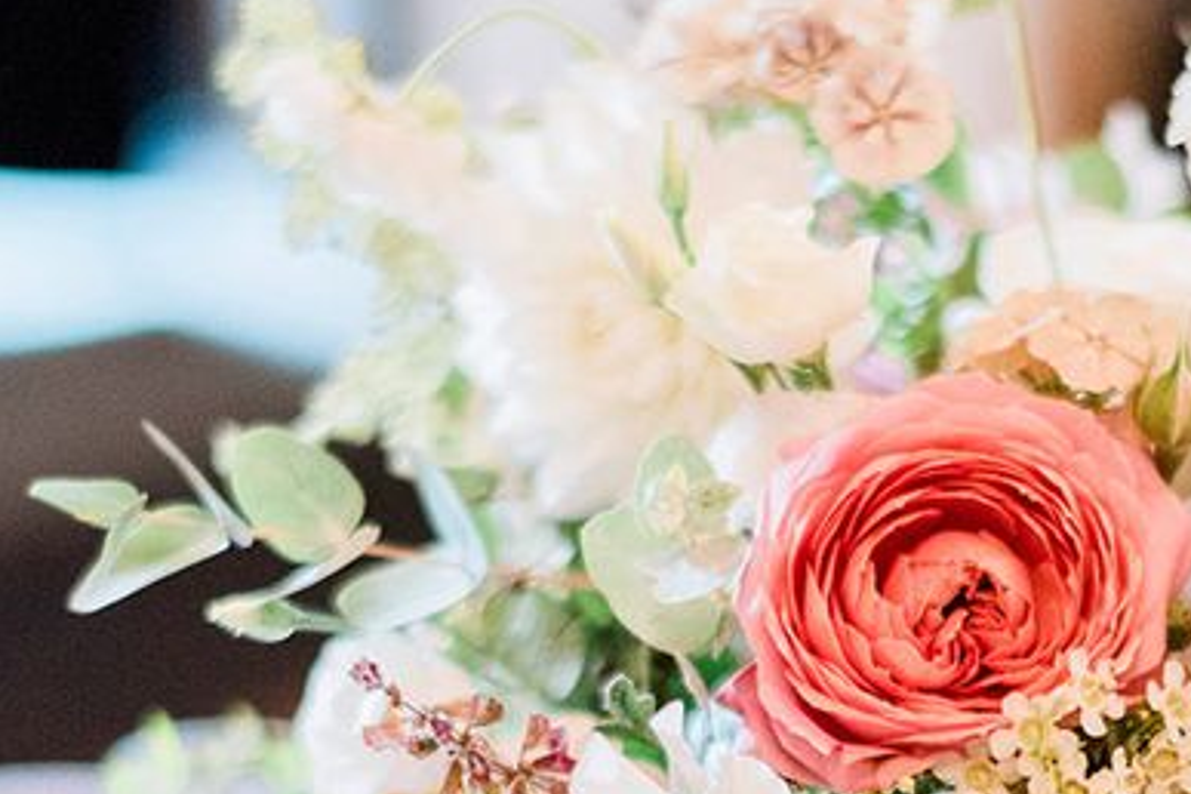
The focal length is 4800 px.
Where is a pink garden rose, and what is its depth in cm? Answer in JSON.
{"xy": [946, 577], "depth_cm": 89.7}
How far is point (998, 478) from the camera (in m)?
0.900
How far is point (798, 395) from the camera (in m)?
0.936
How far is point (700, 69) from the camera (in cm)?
97.3
